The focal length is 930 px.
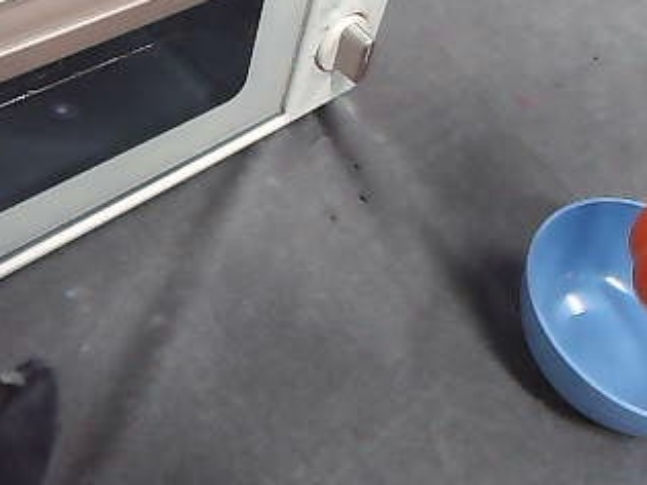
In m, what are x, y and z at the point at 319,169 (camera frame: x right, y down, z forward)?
(-0.003, -0.043, 0.554)

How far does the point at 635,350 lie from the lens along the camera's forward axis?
1.699 feet

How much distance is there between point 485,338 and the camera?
20.06 inches

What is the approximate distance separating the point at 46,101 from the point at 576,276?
29.9 cm

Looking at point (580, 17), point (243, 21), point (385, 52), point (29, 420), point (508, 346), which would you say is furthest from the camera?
point (580, 17)

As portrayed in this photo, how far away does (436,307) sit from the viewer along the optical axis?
1.687 feet

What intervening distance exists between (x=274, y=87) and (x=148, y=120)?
3.14 inches

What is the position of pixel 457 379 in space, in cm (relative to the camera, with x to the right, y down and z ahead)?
(7.0, 7.1, 49.0)

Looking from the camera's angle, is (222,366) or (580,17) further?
(580,17)

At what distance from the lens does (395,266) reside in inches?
20.65

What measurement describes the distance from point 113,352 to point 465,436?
0.176 m

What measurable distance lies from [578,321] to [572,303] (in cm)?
1.1

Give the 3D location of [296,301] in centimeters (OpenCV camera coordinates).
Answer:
(-1.4, 3.0, 49.7)

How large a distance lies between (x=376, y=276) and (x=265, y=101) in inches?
4.47

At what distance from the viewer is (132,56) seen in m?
0.404

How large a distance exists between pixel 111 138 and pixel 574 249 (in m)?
0.255

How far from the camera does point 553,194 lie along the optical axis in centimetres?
58.5

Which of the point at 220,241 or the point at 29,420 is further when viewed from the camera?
the point at 220,241

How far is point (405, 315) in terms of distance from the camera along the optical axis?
50.6 cm

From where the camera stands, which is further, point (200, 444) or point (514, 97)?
point (514, 97)

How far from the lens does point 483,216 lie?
1.837 feet

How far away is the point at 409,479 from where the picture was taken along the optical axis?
45.3 centimetres

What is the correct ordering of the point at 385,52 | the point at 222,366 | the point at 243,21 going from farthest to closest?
the point at 385,52 > the point at 222,366 > the point at 243,21
